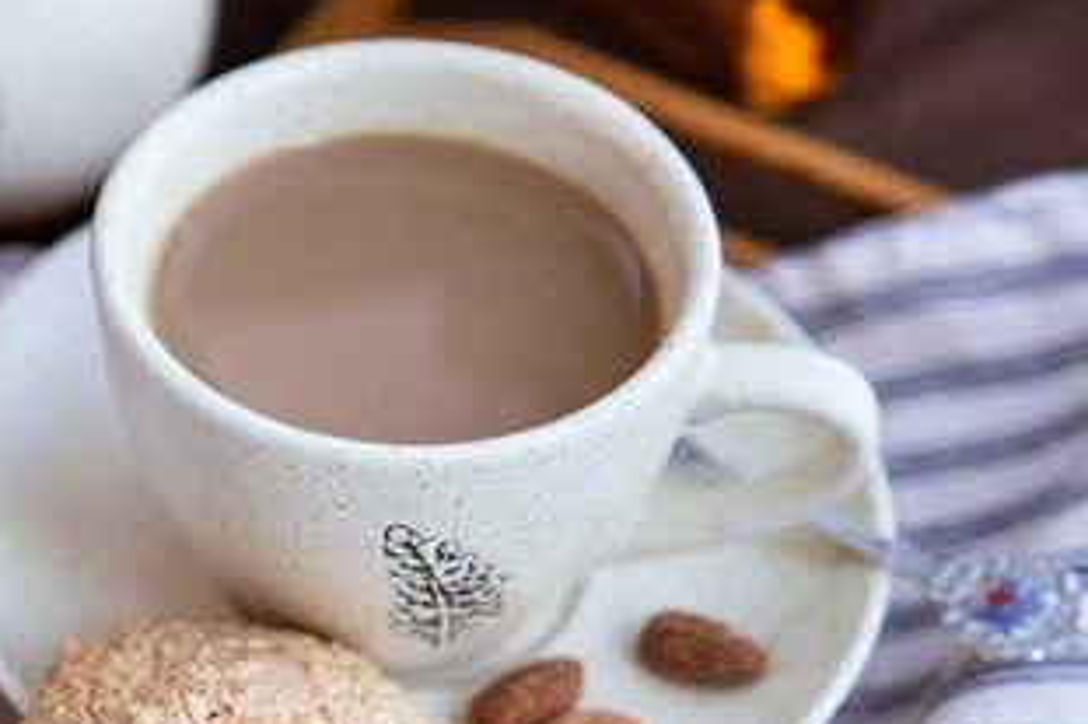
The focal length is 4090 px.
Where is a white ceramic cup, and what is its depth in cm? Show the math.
Position in the image: (474, 498)
Endpoints: (96, 260), (823, 505)
Span in pixels = √((823 - 96)² + (505 - 260)²) = 767 px
True span ≈ 11.5 cm
Distance from the camera = focal length × true span / span in pixels = 4090 × 11.5 / 767 = 61.3 cm
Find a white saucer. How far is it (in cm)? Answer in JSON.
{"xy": [127, 561], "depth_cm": 64.9}
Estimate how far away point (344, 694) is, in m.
0.593
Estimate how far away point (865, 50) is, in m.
0.794
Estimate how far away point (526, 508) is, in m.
0.595
